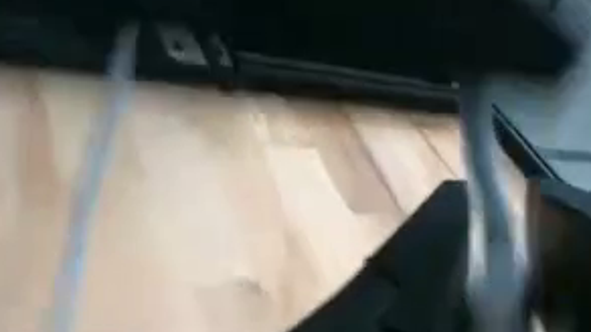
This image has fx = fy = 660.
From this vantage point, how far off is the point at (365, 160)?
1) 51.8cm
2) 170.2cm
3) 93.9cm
1
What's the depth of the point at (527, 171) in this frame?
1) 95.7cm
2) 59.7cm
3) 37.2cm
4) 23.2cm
2
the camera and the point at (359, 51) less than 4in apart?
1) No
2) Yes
2
